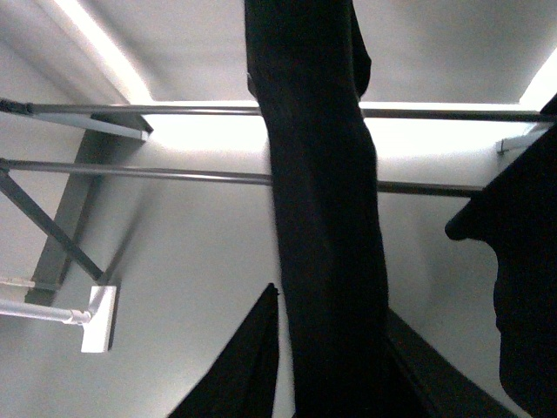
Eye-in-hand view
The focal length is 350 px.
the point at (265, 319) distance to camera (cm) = 7.7
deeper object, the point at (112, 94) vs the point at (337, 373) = point at (112, 94)
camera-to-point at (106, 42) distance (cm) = 123.2
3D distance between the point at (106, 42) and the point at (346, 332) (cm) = 146.7
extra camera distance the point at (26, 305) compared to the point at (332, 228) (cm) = 97.5
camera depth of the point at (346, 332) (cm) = 7.4
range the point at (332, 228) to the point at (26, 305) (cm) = 128.1
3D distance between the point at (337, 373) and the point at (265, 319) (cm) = 1.9
